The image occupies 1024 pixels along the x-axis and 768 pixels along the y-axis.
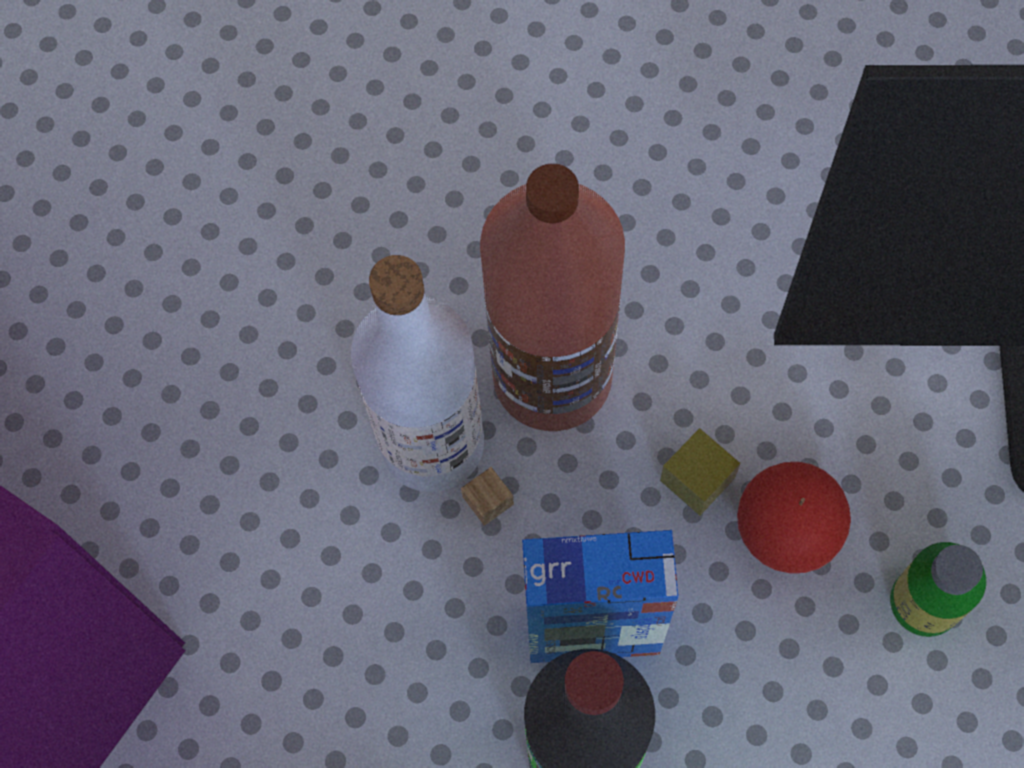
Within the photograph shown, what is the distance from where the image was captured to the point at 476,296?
126.6 cm

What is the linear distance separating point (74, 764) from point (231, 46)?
571mm

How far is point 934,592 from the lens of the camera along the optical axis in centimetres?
109.8

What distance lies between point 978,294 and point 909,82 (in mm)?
279

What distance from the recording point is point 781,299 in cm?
125.9

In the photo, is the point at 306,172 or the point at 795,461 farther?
the point at 306,172

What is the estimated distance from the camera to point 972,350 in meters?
1.242

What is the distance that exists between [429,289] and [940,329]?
0.380 meters

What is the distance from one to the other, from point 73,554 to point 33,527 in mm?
37

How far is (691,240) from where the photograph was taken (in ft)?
4.189

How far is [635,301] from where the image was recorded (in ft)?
4.139

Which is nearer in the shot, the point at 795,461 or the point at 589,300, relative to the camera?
the point at 589,300

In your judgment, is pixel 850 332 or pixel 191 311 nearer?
pixel 850 332

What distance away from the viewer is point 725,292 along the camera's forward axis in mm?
1262

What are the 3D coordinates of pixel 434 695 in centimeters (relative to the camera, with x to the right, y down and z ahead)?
(-5.3, 21.5, 116.7)

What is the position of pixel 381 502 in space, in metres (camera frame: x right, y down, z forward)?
(-0.094, 0.085, 1.214)

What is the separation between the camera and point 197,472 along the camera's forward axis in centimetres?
122.5
